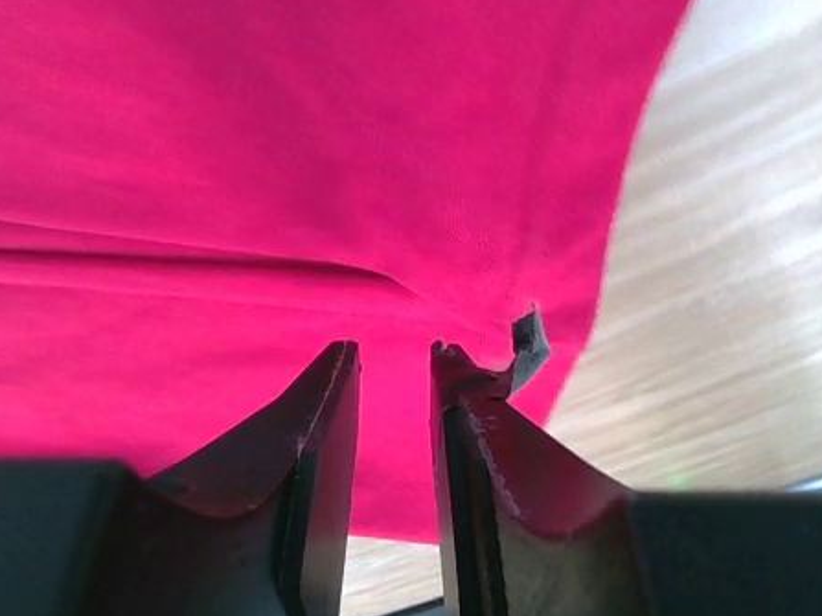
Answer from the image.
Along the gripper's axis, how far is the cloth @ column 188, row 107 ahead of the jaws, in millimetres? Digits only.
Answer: 50
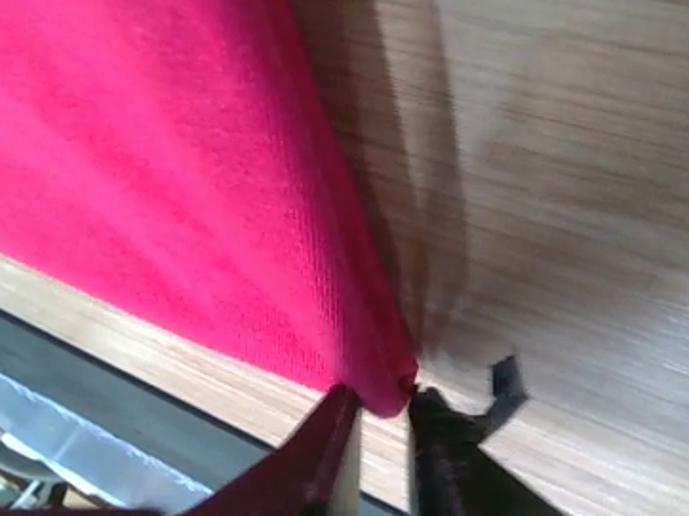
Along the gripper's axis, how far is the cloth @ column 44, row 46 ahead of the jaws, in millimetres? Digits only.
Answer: 17
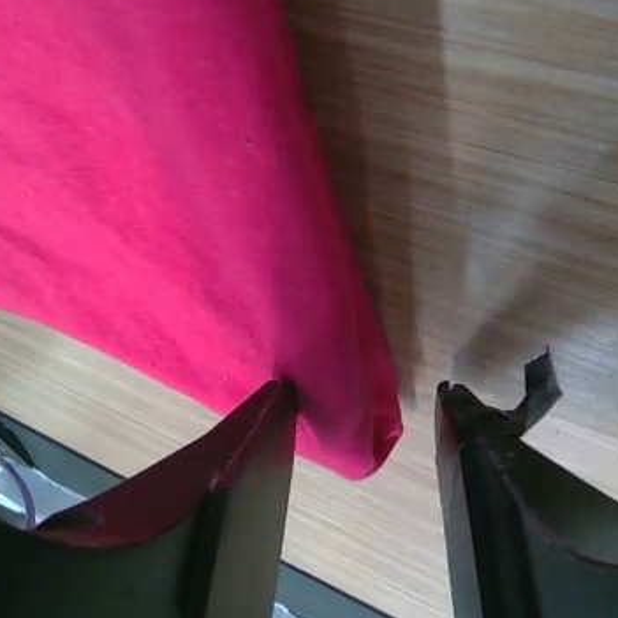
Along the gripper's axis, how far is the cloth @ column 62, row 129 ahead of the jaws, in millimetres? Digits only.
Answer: 32
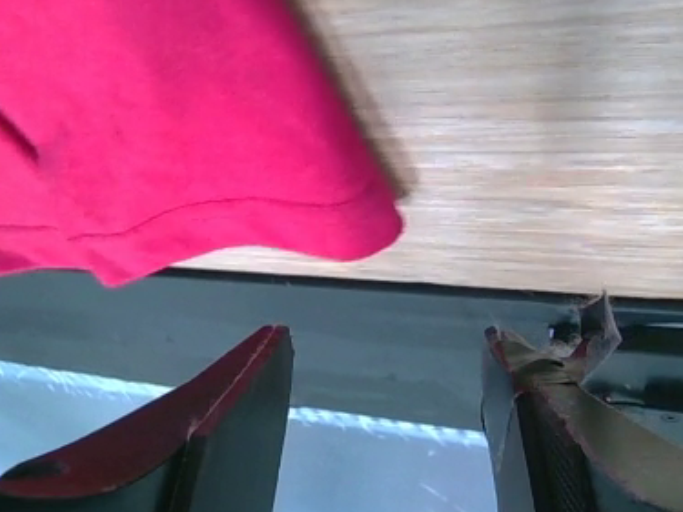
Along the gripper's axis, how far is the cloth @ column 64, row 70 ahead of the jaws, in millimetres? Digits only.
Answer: 70
